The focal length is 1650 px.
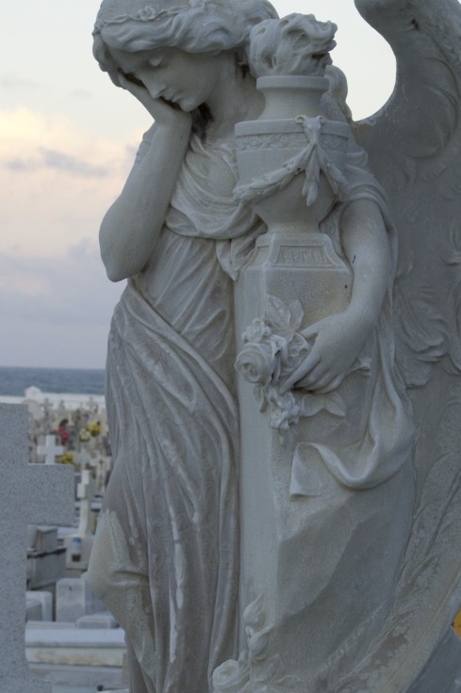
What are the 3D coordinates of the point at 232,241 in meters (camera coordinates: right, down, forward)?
(0.00, -0.26, 4.14)

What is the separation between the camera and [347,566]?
13.0 ft

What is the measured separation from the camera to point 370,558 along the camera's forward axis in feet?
13.2

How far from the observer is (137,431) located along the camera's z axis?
422cm

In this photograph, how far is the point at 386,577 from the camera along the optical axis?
13.4 feet

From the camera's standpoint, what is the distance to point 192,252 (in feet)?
13.7

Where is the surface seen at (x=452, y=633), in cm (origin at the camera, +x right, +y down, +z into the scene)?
(58, 74, 429)

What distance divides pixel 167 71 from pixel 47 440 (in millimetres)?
14074

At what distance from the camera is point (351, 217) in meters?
4.14

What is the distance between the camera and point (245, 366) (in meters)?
3.86

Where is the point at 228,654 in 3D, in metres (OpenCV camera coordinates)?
(0.00, 0.78, 4.16)

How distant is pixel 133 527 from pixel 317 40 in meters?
1.31

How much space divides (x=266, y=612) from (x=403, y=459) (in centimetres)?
50

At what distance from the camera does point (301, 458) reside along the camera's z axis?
3.95 m

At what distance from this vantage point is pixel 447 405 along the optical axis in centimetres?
447

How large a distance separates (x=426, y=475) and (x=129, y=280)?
95 centimetres

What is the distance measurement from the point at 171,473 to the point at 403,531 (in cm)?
60

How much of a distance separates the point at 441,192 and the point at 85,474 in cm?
1256
